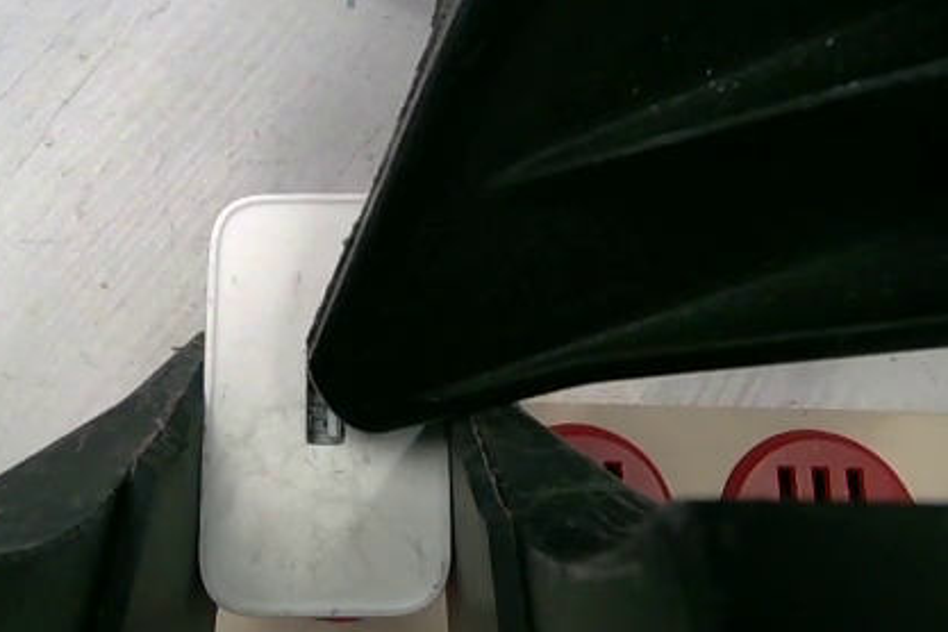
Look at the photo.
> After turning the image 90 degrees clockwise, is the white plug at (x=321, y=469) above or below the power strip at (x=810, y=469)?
above
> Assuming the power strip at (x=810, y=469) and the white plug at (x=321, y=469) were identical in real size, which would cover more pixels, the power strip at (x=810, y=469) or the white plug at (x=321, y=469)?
the white plug
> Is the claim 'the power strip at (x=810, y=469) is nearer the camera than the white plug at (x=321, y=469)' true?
no
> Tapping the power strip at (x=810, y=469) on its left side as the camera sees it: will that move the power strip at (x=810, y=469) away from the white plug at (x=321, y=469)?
yes
